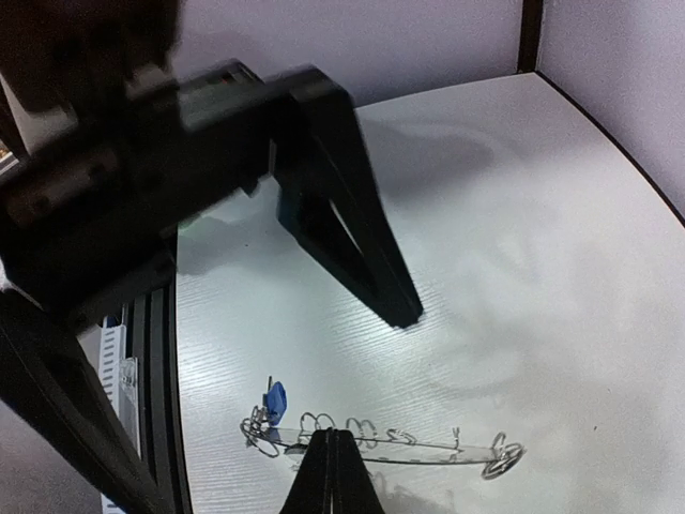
The distance between the lens and the spot at (575, 149) is 46.8 cm.
The distance between the lens and the spot at (491, 280) is 38.1 cm.
The distance between the lens and the spot at (291, 392) is 35.5 cm.
